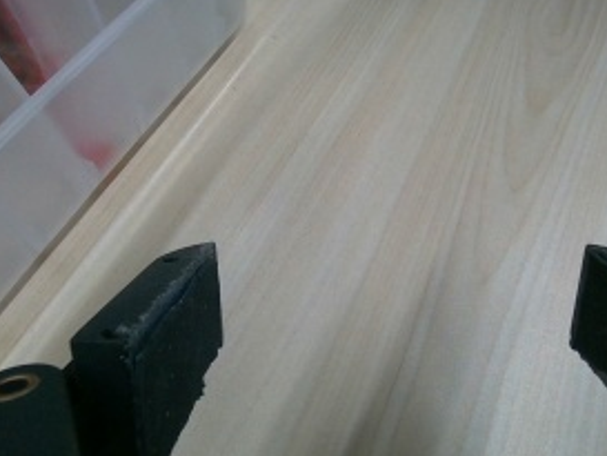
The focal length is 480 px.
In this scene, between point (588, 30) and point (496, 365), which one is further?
point (588, 30)

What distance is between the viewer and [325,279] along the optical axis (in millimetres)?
157

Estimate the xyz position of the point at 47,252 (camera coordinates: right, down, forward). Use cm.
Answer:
(-8.1, 0.8, 16.3)

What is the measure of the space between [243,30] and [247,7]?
1.4cm

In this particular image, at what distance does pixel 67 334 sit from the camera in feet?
0.489

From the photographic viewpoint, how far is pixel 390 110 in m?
0.191

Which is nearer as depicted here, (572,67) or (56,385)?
(56,385)

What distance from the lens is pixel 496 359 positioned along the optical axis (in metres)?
0.144

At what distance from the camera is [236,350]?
14.6 centimetres

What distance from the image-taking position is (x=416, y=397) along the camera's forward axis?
139 millimetres

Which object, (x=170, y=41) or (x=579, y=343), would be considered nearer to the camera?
(x=579, y=343)

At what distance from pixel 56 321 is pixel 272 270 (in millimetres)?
65

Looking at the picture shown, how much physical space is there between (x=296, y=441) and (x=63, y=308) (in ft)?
0.266

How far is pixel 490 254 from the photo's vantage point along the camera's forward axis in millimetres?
161

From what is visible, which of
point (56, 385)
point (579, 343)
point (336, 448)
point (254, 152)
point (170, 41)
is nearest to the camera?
point (56, 385)

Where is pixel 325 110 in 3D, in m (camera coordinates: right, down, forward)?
(0.009, -0.046, 0.191)

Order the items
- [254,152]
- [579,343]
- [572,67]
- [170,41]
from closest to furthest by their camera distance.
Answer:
1. [579,343]
2. [170,41]
3. [254,152]
4. [572,67]

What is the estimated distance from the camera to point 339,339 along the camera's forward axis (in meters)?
0.148

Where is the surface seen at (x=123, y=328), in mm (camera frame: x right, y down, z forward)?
(-24, 14, 67)

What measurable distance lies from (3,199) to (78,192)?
0.104 feet

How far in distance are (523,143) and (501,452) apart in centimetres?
11.6

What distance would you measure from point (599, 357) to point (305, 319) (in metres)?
0.087

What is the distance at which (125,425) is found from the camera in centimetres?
6.7
